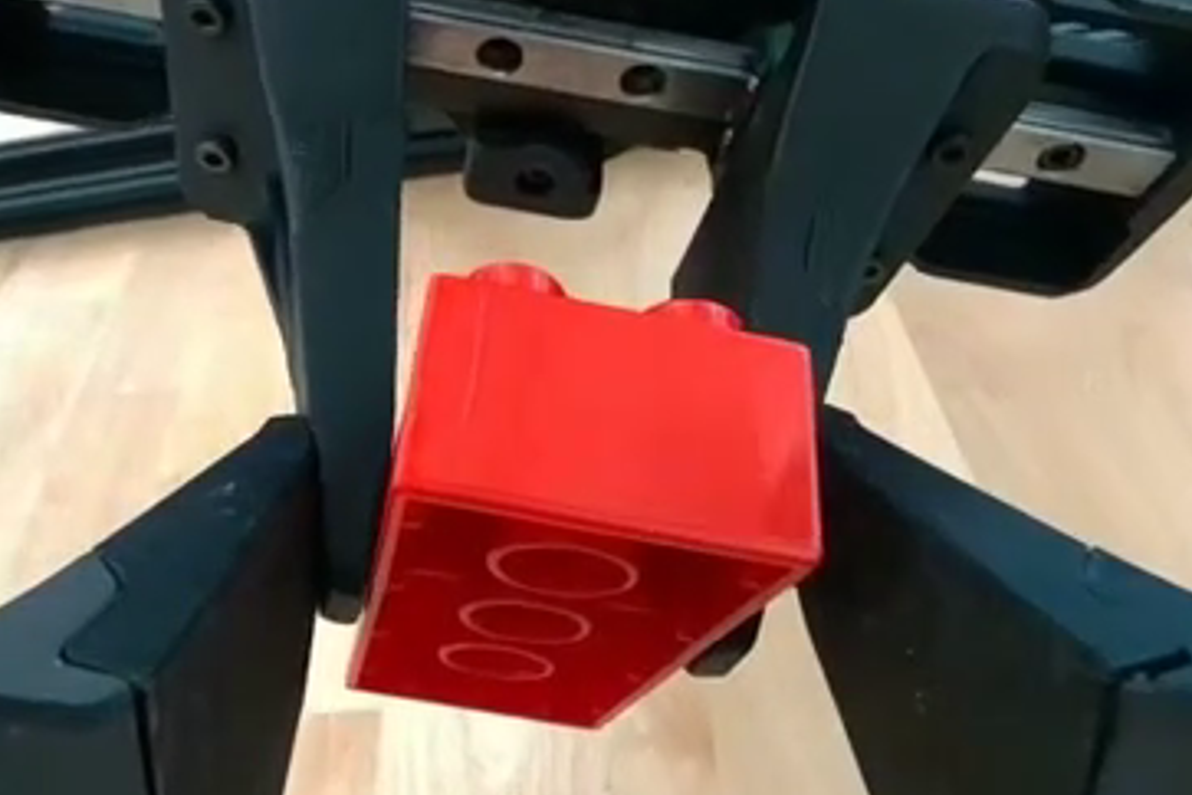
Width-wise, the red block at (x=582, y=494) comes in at 35 mm.
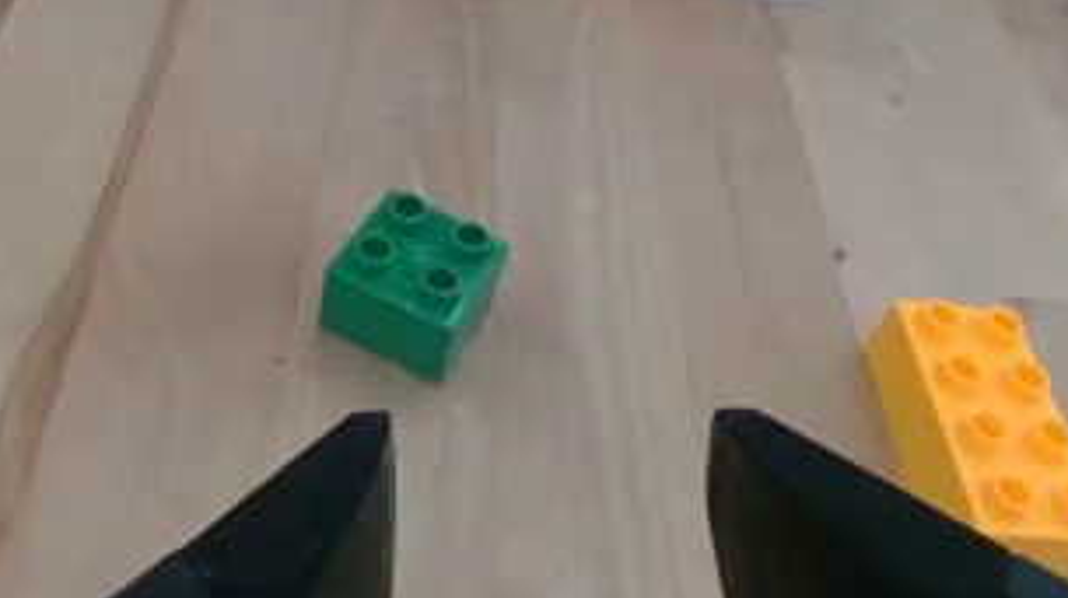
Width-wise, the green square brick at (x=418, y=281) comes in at 32 mm.
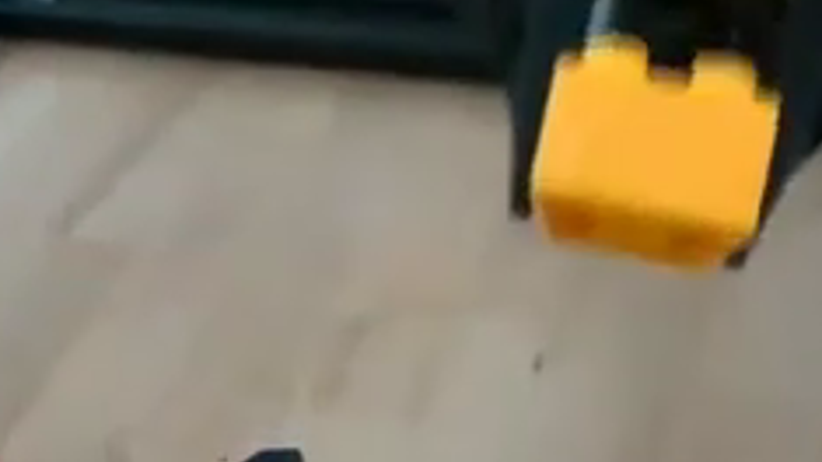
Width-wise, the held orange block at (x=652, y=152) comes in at 35 mm.
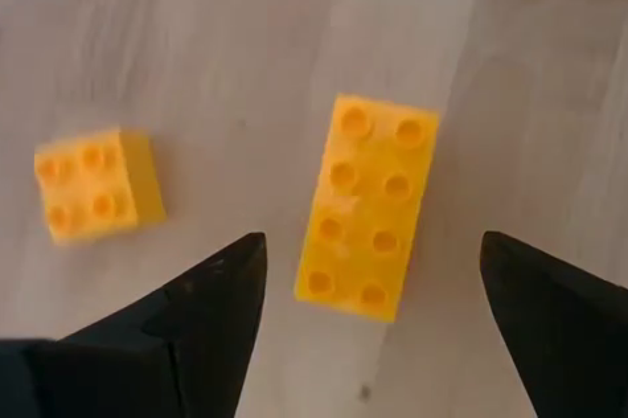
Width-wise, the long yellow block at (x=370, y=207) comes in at 34 mm.
